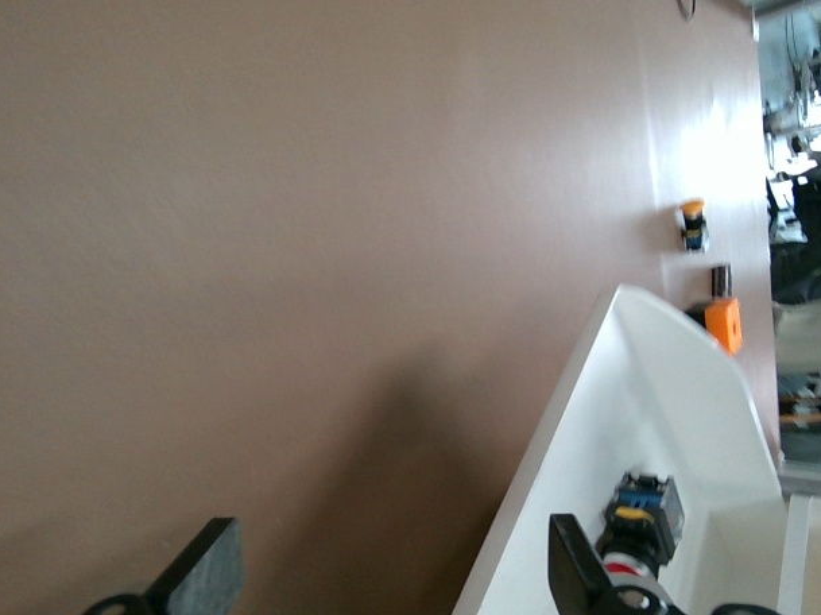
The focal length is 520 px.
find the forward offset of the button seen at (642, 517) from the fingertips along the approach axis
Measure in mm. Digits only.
140

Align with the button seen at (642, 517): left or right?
right

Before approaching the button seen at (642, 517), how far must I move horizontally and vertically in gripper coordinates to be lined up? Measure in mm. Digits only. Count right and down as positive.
136, 62

